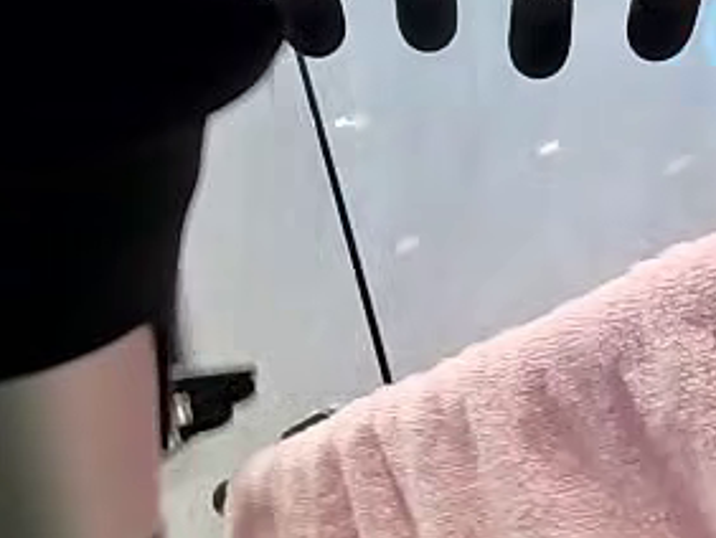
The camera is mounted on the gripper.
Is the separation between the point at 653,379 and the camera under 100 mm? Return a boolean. False
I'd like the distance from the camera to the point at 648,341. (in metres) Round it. 0.27 m from the camera.
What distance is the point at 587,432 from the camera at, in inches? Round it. I'd say 11 in.
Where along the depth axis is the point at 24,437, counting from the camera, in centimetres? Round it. That's 7 cm.
